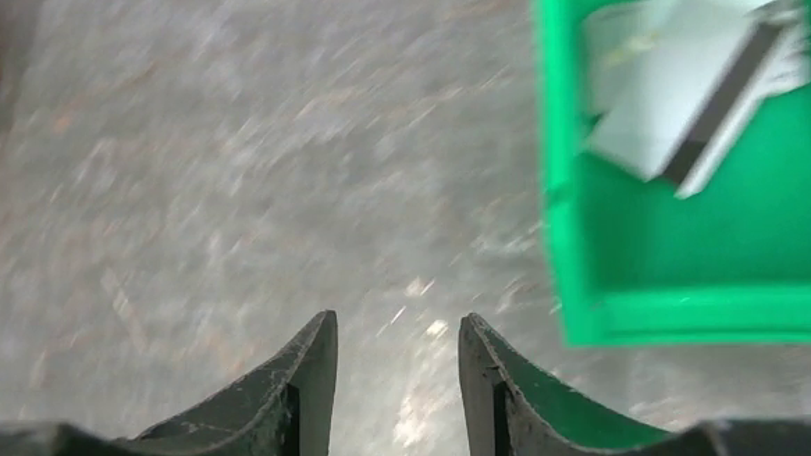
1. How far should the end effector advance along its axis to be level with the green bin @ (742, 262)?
~7.0 centimetres
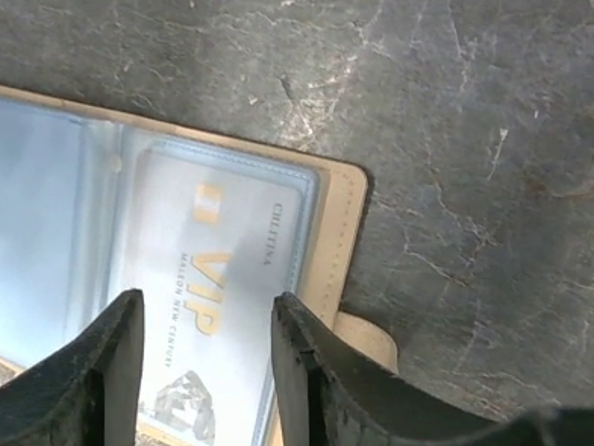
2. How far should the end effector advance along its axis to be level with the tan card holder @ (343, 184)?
~3.0 centimetres
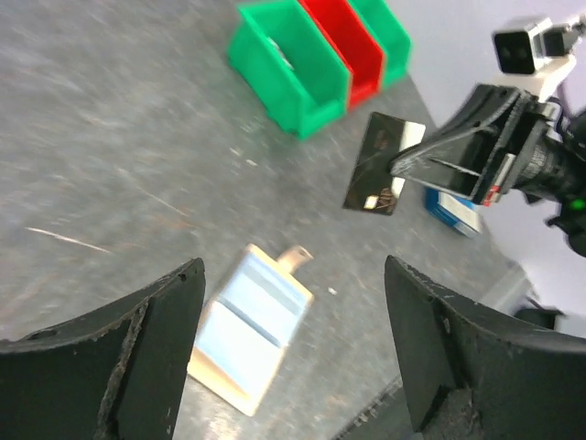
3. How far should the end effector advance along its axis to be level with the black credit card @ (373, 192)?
~14.5 centimetres
